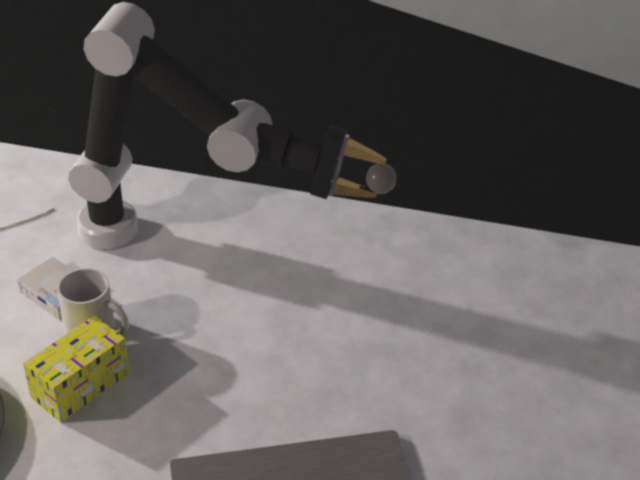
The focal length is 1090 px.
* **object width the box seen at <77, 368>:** 0.1 m.
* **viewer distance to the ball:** 1.5 m.
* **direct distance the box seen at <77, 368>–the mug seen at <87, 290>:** 0.2 m.
